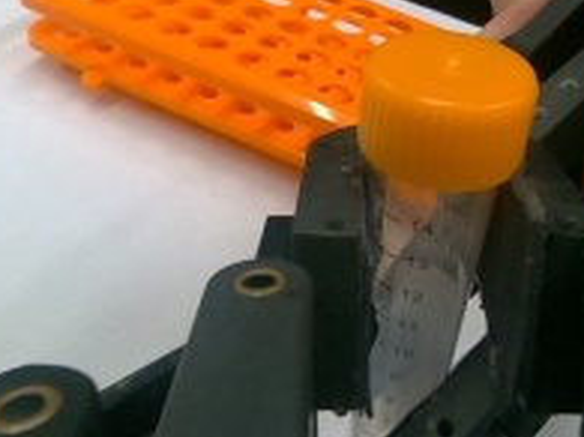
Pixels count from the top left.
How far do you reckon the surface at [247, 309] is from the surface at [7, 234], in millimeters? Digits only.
241
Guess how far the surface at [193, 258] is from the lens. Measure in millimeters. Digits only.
285
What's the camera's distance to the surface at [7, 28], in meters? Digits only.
0.389
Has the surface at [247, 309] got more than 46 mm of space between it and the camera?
yes
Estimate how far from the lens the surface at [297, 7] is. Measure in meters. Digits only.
0.356
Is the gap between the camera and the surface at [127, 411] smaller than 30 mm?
no
